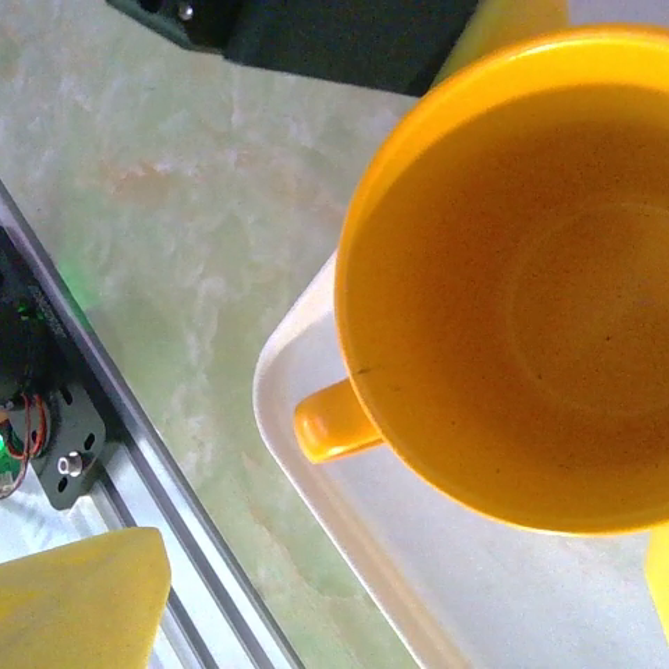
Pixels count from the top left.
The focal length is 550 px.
Seen from the wrist camera, is moving the yellow plastic mug toward the white tray seen at (474, 591) a move to the right or to the left?
Left
If the robot picked up the white tray seen at (474, 591) and carried it over to the yellow plastic mug, would it move up or down in the image?
Up
